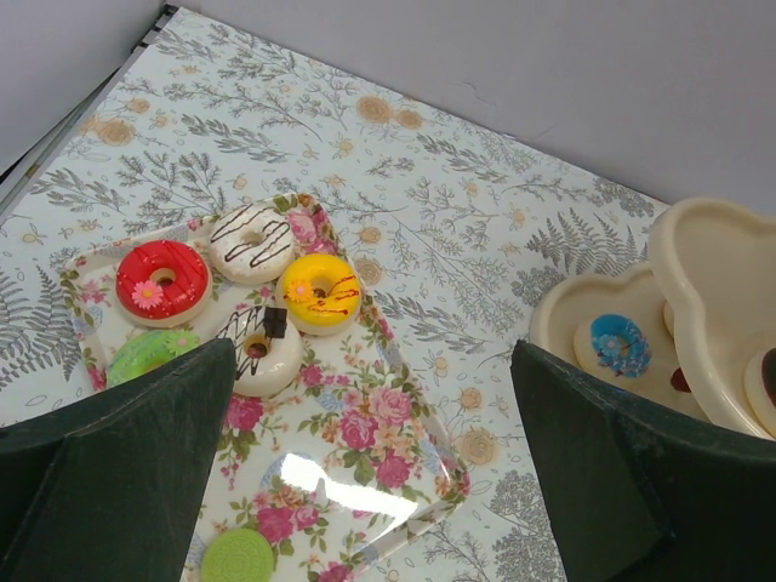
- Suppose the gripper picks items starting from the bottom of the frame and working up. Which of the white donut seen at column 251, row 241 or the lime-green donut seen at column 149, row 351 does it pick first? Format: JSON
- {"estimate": "the lime-green donut"}
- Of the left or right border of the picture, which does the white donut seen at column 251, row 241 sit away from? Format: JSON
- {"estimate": "right"}
